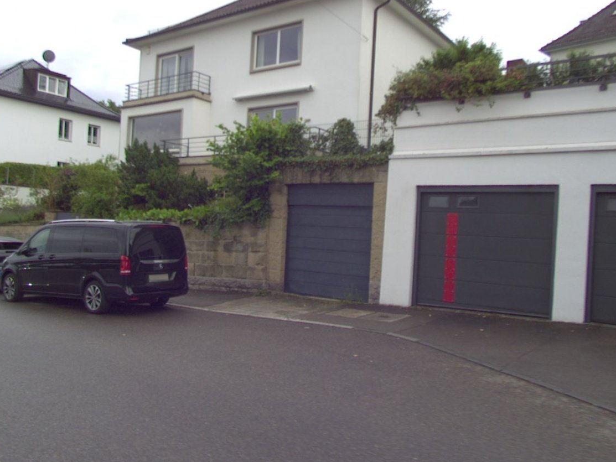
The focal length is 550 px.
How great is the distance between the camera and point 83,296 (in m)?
11.0

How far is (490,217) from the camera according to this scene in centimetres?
1106

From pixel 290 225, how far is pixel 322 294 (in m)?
1.89

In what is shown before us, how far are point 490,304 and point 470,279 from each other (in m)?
0.58

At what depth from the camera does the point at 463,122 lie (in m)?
11.4

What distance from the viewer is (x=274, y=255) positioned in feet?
46.0

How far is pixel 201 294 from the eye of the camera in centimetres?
1461

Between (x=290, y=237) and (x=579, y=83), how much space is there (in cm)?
707

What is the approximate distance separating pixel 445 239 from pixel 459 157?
5.35 ft

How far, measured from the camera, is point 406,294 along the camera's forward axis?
11.8 m

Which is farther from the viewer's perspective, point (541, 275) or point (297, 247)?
point (297, 247)

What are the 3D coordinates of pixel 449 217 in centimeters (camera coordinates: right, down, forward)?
(288, -26, 1154)

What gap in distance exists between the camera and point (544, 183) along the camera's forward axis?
1043 centimetres

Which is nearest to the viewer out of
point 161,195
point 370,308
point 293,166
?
point 370,308

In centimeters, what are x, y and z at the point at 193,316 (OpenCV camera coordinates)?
(-232, 169, 1111)

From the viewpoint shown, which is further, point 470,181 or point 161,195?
point 161,195

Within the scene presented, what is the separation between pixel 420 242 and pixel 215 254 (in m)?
5.90

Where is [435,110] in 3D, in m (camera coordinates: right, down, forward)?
(2.69, -2.50, 11.91)

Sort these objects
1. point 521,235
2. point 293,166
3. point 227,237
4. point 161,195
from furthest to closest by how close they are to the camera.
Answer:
point 161,195 → point 227,237 → point 293,166 → point 521,235

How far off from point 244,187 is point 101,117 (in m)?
33.1

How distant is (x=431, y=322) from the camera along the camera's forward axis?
33.8 feet

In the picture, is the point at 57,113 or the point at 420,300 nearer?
the point at 420,300

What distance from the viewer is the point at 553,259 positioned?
10.4 meters
